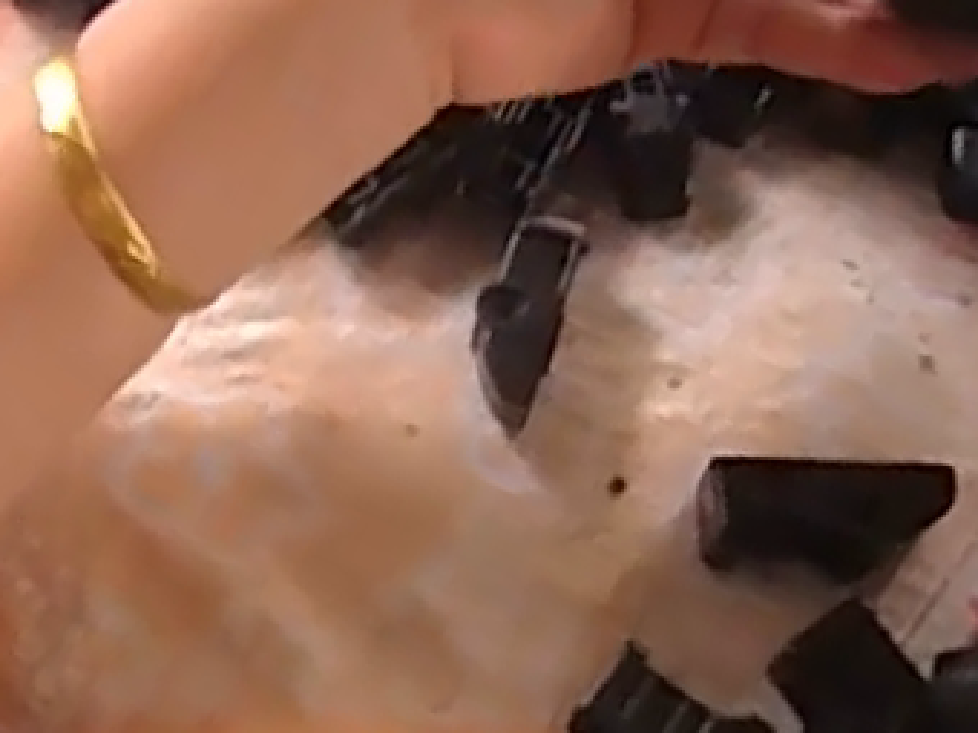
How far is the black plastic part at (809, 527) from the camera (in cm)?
32.7
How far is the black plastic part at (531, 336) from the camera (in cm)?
35.0
